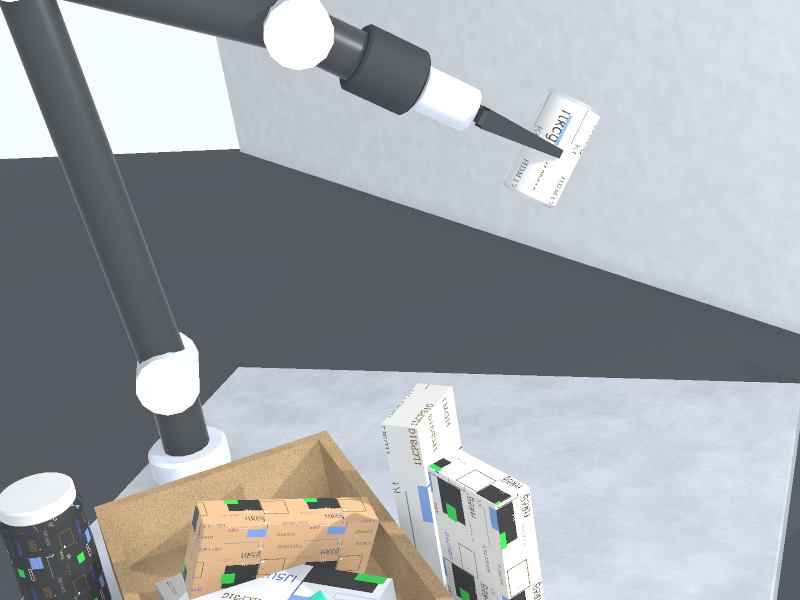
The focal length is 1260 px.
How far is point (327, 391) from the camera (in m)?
1.644
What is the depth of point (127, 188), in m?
5.852
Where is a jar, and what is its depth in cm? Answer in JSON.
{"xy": [50, 540], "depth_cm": 120.1}
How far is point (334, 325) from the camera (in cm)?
410.0
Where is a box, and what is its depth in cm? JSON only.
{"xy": [275, 539], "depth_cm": 115.8}
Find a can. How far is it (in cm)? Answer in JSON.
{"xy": [564, 133], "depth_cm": 139.6}
